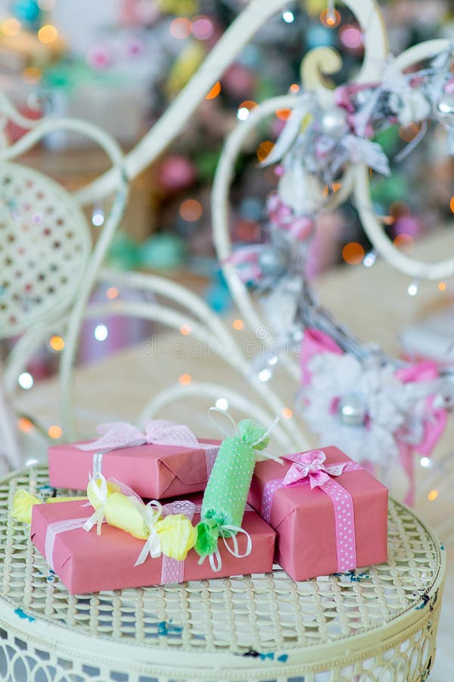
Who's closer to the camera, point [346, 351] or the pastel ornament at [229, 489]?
The pastel ornament at [229, 489].
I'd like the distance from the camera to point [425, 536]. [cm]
120.7 cm.
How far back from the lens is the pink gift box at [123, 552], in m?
1.082 m.
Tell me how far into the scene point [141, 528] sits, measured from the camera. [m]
1.097 m.
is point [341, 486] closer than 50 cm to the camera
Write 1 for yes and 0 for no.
0
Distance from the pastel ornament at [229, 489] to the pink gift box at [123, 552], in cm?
10.9 cm.
